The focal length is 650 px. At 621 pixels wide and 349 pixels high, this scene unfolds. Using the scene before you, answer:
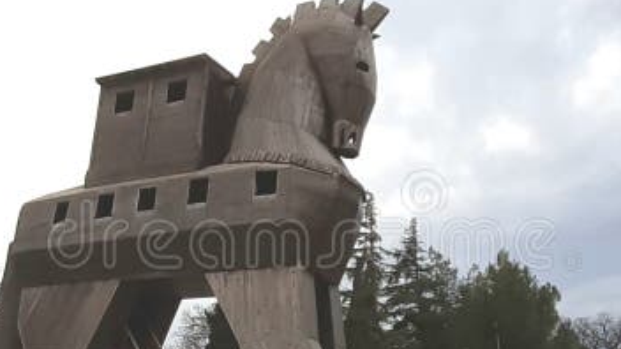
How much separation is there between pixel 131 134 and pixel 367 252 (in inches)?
884

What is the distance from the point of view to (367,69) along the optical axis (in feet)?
33.2

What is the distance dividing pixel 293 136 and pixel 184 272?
249cm

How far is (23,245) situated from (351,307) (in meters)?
20.5

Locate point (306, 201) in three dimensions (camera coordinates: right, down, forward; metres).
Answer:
(-0.06, 0.38, 8.51)

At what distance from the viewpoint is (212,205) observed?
28.8 ft

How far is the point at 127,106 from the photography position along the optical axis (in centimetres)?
1068

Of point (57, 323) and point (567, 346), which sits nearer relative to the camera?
point (57, 323)

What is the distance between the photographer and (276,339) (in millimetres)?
7955

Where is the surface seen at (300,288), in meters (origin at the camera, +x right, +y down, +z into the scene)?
(-0.12, 1.45, 8.09)

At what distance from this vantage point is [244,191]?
873 centimetres

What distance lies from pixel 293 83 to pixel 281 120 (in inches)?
26.3

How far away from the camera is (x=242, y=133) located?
31.8 feet

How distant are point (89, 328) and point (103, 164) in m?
2.64

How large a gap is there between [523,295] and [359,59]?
1894 cm

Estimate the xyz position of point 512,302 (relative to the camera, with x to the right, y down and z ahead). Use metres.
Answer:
(8.15, 5.20, 25.72)

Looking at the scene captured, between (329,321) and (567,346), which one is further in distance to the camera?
(567,346)

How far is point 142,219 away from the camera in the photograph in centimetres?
915

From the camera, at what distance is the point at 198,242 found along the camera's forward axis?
8754 millimetres

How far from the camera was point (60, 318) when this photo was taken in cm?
928
